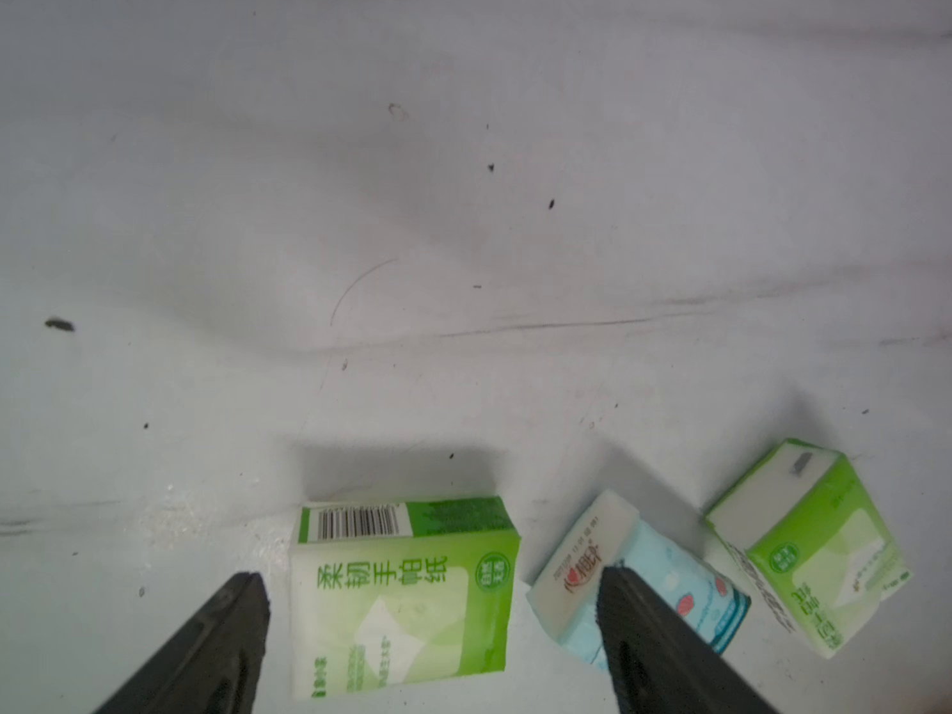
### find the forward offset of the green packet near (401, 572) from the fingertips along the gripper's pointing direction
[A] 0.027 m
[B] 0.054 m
[A] 0.027 m

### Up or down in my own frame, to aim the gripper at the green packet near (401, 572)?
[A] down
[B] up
[A] down

